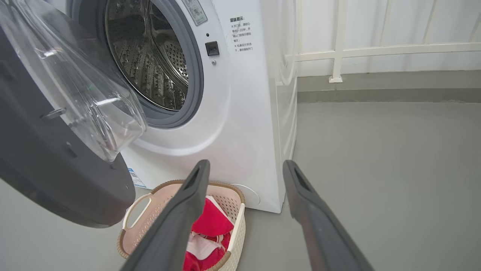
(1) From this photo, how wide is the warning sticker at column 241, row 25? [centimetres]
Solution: 3.0 centimetres
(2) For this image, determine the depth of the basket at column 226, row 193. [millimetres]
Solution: 482 millimetres
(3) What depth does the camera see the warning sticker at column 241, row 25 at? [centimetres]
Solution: 25.5 centimetres
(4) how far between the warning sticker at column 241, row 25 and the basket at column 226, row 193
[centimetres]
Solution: 38.2 centimetres
